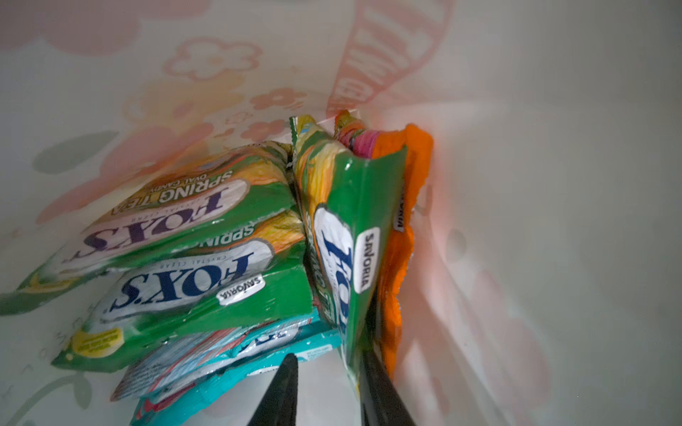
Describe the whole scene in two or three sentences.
The camera looks down into a whitish container or bag decorated with faded pink and orange flowers. A small pile of shiny packets sits inside, including green ones marked FOX'S, teal ones underneath and an orange one at the right. Two dark gripper tips reach in from the bottom edge.
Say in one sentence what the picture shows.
Several colorful snack or candy packets, some labeled FOX'S, lie together inside a pale container or bag printed with flowers, with dark gripper tips at the bottom edge.
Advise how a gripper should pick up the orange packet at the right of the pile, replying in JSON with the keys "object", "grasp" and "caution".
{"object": "orange packet", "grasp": "pinch the exposed orange edge gently and lift it straight up", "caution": "a green packet leans against it, so move that aside first if it catches, and avoid squeezing hard enough to crush the contents"}
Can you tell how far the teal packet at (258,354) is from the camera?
Approx. 15.2 cm.
